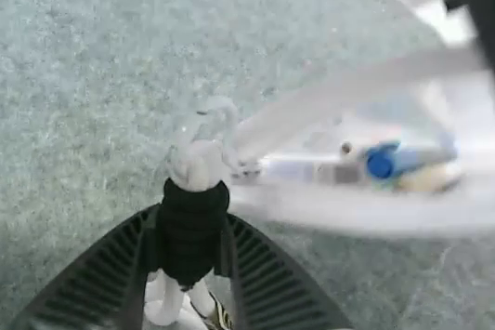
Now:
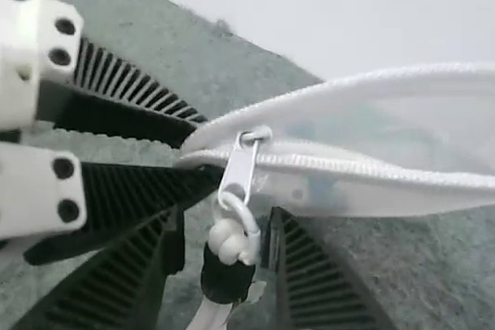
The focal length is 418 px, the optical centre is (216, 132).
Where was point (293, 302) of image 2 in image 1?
on the gripper
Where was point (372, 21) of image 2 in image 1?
out of view
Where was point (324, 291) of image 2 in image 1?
on the gripper
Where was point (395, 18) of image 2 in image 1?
out of view
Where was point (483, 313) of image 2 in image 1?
out of view
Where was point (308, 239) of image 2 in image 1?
on the gripper
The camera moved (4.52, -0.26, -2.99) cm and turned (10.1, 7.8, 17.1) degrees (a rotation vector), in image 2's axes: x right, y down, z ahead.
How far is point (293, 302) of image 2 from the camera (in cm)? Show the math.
Same point in image 1: it moves with the camera, so can't triangulate
Depth ≈ 8.9 cm
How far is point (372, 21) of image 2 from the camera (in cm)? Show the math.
Same point in image 1: out of view, so can't triangulate
Depth ≈ 45.1 cm
